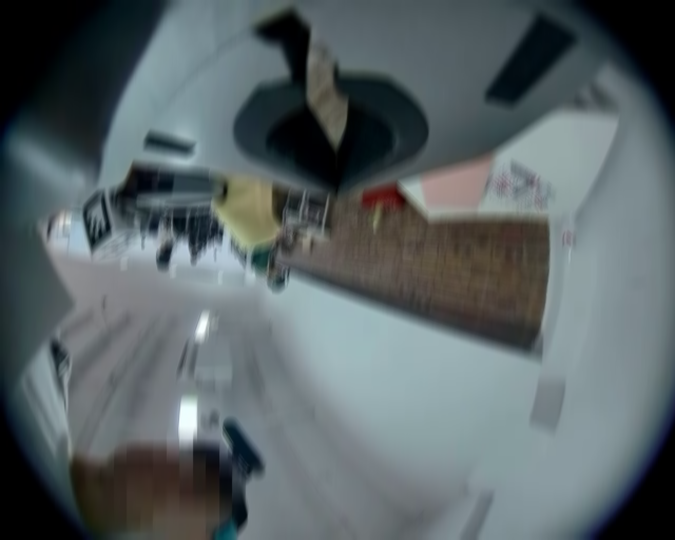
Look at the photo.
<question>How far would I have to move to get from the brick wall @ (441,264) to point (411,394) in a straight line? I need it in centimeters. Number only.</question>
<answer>91.8</answer>
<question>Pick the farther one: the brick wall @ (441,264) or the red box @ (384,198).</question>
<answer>red box</answer>
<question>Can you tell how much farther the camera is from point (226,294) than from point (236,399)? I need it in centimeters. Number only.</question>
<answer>218.9</answer>
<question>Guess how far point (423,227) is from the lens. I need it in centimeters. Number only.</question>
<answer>113.1</answer>
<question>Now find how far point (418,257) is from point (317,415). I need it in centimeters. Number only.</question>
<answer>214.3</answer>
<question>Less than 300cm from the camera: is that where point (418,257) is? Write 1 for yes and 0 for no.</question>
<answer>1</answer>
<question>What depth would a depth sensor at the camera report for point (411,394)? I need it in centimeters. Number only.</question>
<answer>86.0</answer>
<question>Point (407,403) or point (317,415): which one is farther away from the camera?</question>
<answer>point (317,415)</answer>
